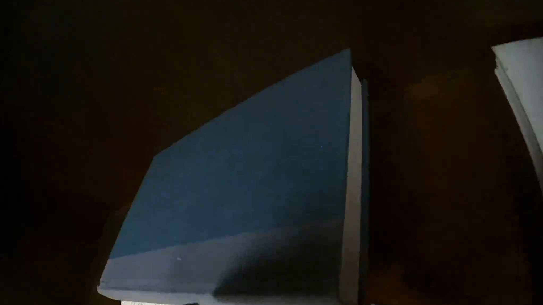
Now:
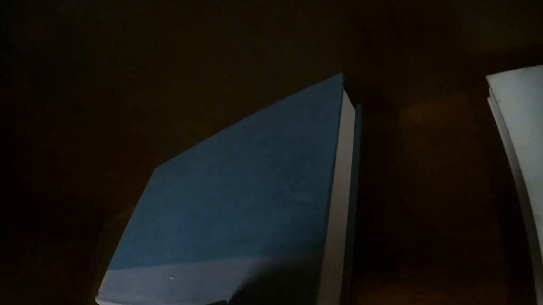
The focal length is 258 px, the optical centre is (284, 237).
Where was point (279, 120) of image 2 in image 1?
[283, 95]
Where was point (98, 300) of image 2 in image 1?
[100, 289]
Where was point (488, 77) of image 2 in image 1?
[494, 48]
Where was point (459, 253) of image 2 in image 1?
[476, 224]
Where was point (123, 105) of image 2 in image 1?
[123, 89]
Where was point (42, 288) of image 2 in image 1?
[44, 283]
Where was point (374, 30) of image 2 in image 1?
[378, 2]
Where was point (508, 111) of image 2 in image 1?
[517, 80]
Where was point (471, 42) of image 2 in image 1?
[476, 15]
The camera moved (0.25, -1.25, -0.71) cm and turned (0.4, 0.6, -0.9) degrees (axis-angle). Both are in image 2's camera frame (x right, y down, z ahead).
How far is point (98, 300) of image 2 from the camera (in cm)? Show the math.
Same point in image 1: (100, 289)
Lens distortion: too large to triangulate
Depth ≈ 22.1 cm
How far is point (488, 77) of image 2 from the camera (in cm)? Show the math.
Same point in image 1: (494, 48)
Lens distortion: too large to triangulate
Depth ≈ 12.7 cm
